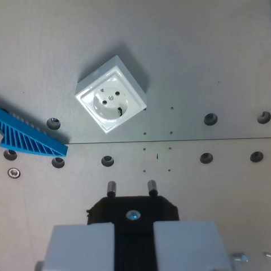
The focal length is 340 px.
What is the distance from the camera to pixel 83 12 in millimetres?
395

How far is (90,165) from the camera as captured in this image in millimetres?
485

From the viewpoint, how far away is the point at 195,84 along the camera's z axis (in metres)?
0.439

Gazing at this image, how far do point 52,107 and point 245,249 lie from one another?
38.0 cm

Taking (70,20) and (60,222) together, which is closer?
(70,20)

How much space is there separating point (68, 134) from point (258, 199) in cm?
29.6

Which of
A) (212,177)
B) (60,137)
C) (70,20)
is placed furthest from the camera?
(212,177)

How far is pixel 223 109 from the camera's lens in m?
0.456

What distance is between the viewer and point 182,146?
0.478 meters

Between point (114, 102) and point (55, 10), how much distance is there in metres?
0.123

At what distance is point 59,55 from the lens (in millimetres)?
415

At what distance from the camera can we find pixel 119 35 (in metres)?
0.407

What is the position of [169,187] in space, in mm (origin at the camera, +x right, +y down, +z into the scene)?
(48, 76, 508)

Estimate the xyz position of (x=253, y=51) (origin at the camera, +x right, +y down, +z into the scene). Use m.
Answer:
(0.141, -0.100, 0.424)

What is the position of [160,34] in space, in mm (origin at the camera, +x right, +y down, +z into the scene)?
(29, -118, 409)

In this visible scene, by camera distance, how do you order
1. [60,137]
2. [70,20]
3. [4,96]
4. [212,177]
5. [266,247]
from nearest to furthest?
[70,20] < [4,96] < [60,137] < [212,177] < [266,247]

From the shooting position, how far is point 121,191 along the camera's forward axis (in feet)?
1.662

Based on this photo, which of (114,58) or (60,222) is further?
(60,222)

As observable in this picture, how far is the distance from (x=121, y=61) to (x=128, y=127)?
0.091 metres

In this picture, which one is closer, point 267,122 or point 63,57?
point 63,57

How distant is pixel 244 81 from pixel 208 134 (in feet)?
0.267

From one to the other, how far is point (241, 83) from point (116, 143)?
0.584ft

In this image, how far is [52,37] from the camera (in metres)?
0.405
